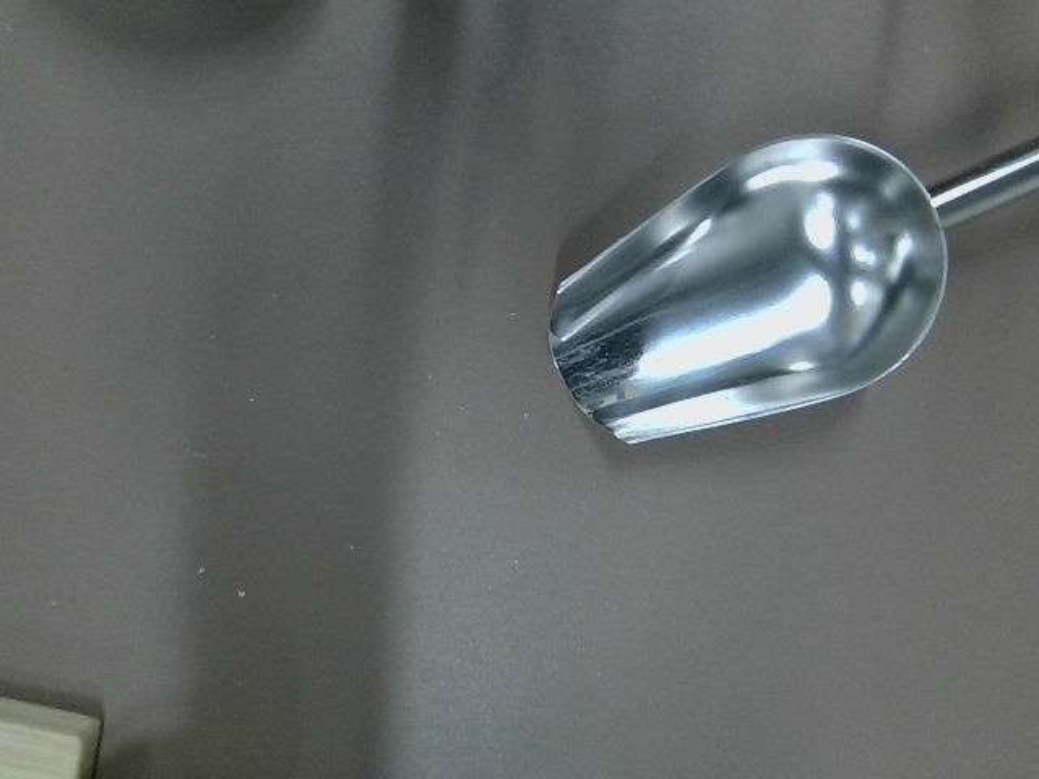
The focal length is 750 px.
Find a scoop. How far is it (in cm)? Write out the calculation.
Position in the image: (745, 292)
Edge pixels: (766, 145), (837, 398)
Apparent size = √((837 - 766)² + (398 - 145)²) = 263 px
Real size ≈ 9.8 cm
Depth = focal length · real size / apparent size = 750 · 9.8 / 263 = 27.9 cm
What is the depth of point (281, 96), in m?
0.305
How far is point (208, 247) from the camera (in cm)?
30.8
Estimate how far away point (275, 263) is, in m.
0.309
